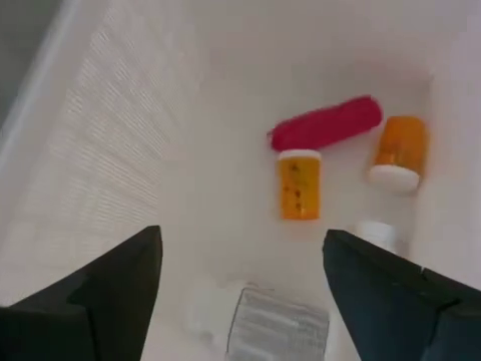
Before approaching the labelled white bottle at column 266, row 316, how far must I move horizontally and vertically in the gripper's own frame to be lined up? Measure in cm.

right: 4.1 and down: 17.5

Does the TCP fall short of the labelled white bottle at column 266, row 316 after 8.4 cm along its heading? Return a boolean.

True

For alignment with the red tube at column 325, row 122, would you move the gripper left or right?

right

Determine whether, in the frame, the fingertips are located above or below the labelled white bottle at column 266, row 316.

Above

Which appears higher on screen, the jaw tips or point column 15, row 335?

The jaw tips

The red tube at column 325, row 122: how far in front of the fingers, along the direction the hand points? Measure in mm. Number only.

255

